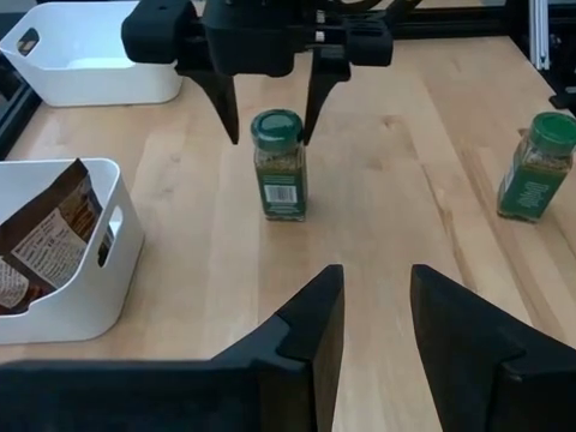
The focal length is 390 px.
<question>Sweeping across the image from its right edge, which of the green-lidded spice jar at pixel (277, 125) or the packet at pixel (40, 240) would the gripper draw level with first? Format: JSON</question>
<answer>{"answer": "the green-lidded spice jar"}</answer>
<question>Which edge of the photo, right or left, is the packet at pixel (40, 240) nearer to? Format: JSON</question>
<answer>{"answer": "left"}</answer>
